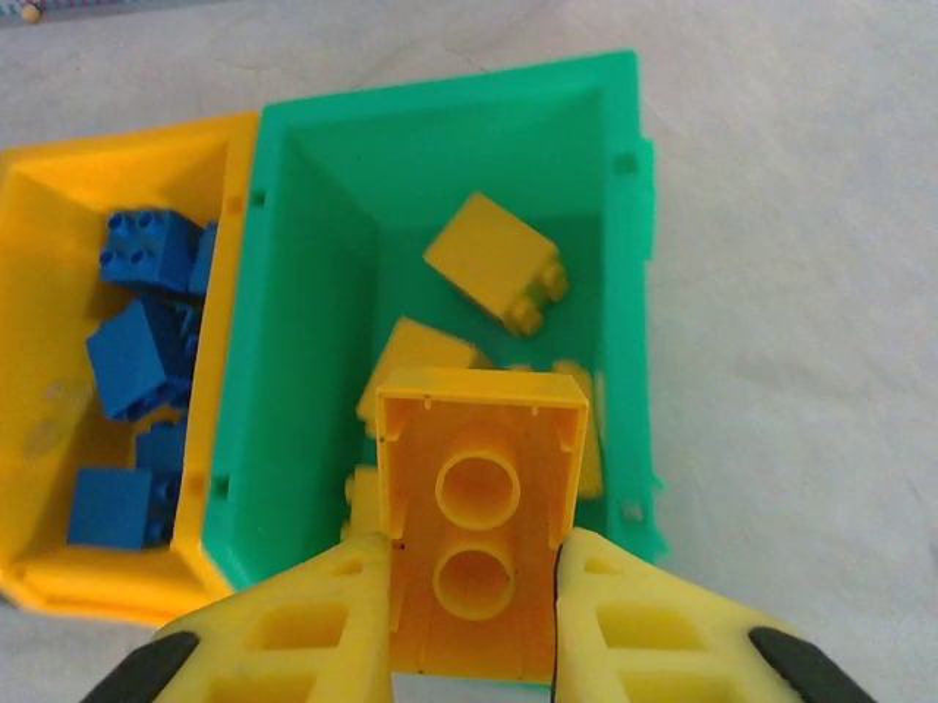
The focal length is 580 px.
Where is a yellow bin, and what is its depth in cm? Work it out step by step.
Pixel: (60, 189)
Endpoints: (128, 135), (128, 620)
Size in pixels = 620 - 135 = 485 px
Actual size ≈ 18.1 cm
Distance = focal length × actual size / size in pixels = 580 × 18.1 / 485 = 21.6 cm
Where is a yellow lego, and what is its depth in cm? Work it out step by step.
Pixel: (487, 252)
Endpoints: (451, 221), (549, 301)
Size in pixels = √((549 - 451)² + (301 - 221)²) = 127 px
Actual size ≈ 4.7 cm
Distance = focal length × actual size / size in pixels = 580 × 4.7 / 127 = 21.5 cm
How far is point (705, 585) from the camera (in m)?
0.193
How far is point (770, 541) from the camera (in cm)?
19.0
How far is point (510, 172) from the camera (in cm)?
19.9
